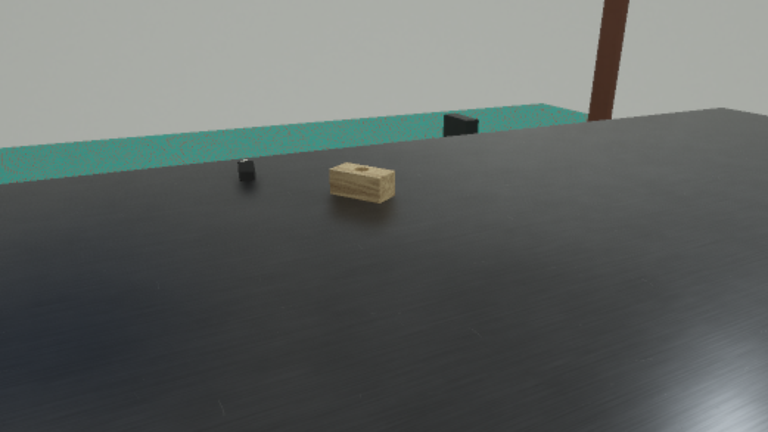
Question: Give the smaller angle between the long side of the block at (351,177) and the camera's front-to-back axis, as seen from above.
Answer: 60 degrees.

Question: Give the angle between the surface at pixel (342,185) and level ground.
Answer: 90 degrees.

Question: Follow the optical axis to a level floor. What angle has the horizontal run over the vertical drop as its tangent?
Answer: 70 degrees.

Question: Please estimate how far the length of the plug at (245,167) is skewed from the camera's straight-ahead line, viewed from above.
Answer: 14 degrees.

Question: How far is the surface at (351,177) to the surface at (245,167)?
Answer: 13 centimeters.

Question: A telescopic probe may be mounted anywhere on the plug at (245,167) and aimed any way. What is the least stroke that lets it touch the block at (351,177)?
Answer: 9 centimeters.

